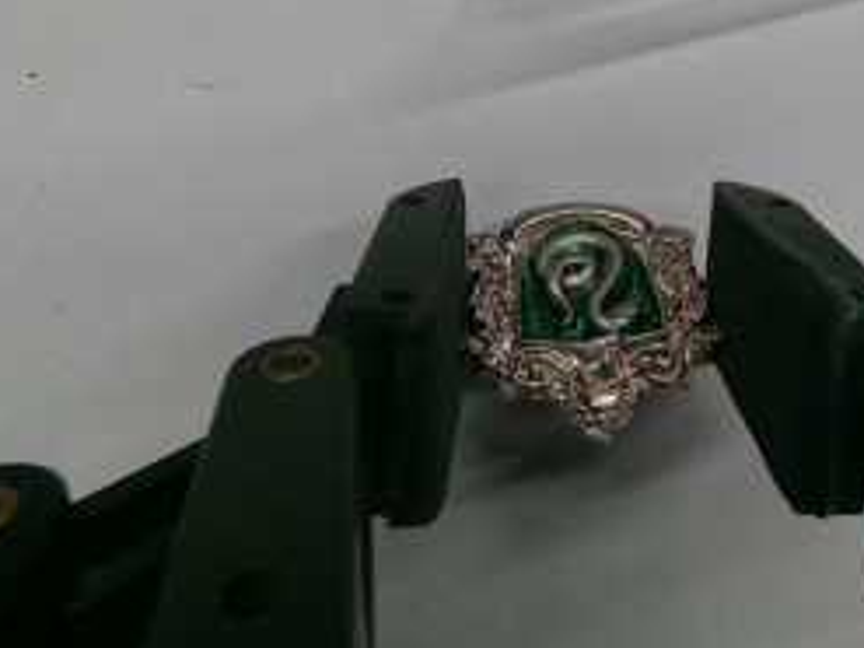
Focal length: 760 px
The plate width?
I can't see the plate here.

